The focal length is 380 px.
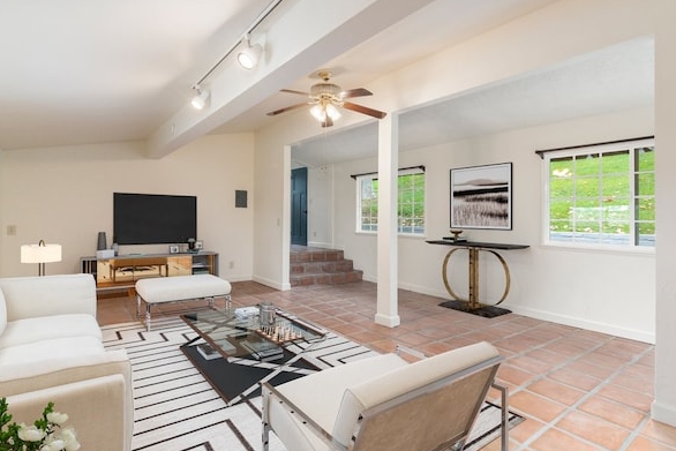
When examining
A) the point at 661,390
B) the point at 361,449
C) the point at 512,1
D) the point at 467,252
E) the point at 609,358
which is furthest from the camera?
the point at 467,252

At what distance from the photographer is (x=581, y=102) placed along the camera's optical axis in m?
3.85

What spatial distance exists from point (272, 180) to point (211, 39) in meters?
4.01

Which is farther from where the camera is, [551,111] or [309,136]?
[309,136]

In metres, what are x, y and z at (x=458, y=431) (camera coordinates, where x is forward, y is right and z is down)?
(1.63, 0.51, 0.88)

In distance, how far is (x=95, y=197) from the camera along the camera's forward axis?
19.4 ft

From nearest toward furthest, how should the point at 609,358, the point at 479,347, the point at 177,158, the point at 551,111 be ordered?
the point at 479,347 < the point at 609,358 < the point at 551,111 < the point at 177,158

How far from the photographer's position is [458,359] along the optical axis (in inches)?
54.2

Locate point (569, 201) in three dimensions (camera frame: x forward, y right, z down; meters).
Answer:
(4.40, 2.68, -0.28)

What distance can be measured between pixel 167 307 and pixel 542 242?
4.74 meters

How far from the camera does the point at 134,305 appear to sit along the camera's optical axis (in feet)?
17.0

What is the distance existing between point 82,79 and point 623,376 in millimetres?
4678

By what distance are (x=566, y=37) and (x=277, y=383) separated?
3.16 meters

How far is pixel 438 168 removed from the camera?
5.78 m

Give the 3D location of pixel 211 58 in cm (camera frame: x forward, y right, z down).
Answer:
(297, -97, -129)

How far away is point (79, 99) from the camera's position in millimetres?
3443

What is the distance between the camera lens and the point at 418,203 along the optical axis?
6.33m

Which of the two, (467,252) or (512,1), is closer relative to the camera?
(512,1)

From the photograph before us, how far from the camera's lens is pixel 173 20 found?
88.2 inches

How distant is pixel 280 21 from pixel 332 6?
1.87 ft

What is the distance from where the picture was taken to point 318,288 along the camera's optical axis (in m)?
6.31

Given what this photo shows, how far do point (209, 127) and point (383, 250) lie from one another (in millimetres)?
2327

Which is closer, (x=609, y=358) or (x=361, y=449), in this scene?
(x=361, y=449)
